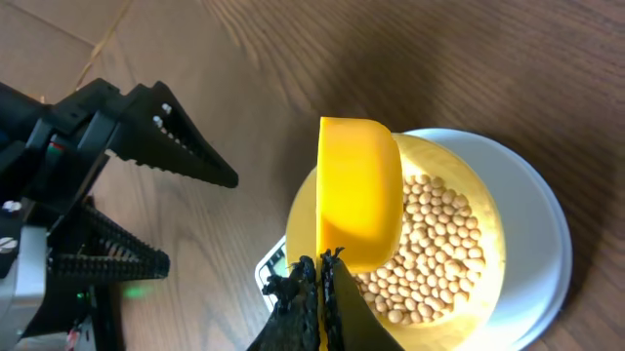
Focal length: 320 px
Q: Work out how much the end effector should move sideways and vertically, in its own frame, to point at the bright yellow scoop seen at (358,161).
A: Right: 1.8 centimeters and up: 2.7 centimeters.
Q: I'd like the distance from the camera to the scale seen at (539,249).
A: 16.2 centimeters.
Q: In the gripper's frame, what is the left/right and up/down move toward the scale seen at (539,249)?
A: Right: 11.8 centimeters and down: 3.1 centimeters.
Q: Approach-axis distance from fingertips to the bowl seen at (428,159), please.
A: 9.2 centimeters.
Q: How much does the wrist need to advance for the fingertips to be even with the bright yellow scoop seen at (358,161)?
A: 3.6 centimeters.
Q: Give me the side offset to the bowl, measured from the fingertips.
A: Right: 6.5 centimeters.
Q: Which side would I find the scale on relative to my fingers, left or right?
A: Right.
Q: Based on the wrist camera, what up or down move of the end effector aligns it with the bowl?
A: Up: 0.5 centimeters.
